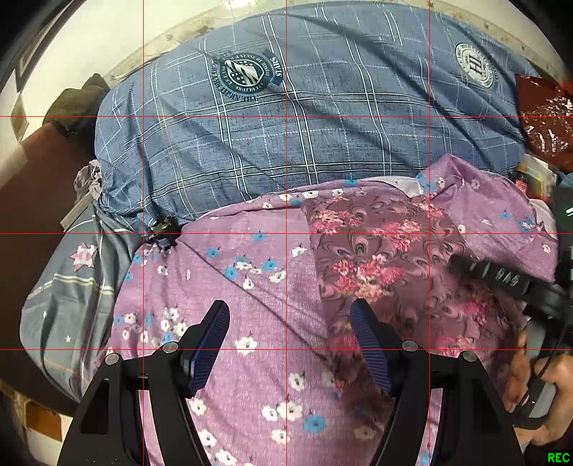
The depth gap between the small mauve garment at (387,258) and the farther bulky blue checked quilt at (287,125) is 14.0cm.
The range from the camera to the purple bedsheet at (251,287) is 31.5cm.
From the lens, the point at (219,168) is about 43.1cm away.
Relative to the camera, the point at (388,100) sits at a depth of 33.8cm.
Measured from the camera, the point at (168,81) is 35.1cm away.
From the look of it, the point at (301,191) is 42.5cm from the camera.
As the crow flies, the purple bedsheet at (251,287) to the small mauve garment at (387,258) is 19.0cm.
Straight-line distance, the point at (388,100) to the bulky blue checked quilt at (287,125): 21.4cm.
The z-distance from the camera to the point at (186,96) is 36.9cm.
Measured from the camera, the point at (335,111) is 36.0cm away.
